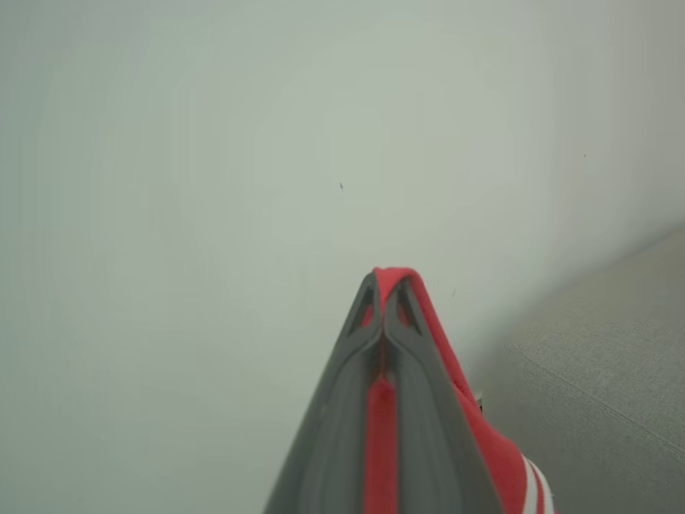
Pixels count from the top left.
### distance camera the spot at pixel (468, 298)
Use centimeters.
65.6 cm

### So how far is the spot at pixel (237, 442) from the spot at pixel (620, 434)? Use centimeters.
53.3 cm

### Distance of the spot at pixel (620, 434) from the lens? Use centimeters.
35.4 cm

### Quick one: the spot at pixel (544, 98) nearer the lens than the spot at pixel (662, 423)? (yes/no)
No

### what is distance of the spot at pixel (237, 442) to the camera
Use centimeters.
53.8 cm

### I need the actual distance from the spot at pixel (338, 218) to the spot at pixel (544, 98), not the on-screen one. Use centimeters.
45.9 cm

